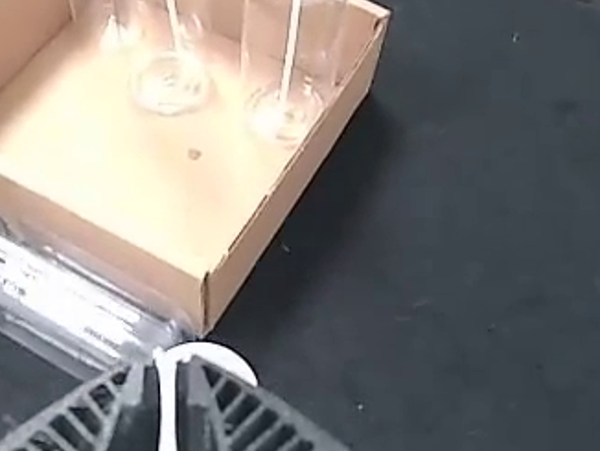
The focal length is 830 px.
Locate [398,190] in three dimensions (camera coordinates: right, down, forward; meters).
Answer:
(0.041, -0.015, 0.357)

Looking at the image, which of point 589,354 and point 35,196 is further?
point 589,354

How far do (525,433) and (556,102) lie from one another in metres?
0.154

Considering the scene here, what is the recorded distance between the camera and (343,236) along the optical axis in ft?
1.128

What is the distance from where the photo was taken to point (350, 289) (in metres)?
0.332

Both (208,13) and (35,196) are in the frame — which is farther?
(208,13)

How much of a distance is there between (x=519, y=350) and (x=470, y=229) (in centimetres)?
5.4

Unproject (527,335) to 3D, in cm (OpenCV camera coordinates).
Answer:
(8.7, 4.3, 33.1)

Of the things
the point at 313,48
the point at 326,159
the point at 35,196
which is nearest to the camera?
the point at 35,196

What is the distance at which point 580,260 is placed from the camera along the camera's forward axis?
0.349m

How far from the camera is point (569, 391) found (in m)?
0.322

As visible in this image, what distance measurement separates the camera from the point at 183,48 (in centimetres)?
35.0

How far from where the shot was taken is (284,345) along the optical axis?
12.48 inches

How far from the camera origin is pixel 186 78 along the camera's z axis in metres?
0.354

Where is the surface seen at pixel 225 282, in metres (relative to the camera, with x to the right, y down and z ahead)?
(-0.026, 0.020, 0.286)

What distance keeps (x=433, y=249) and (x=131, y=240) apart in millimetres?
138

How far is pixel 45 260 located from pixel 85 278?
1.6cm

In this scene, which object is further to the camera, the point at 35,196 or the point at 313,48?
the point at 313,48

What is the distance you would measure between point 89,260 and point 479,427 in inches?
6.04

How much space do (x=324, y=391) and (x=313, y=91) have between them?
115mm

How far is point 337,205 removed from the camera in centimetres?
35.0

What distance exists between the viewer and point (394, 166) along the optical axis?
36.2 centimetres

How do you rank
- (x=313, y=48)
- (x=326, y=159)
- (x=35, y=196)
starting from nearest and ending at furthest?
(x=35, y=196), (x=313, y=48), (x=326, y=159)
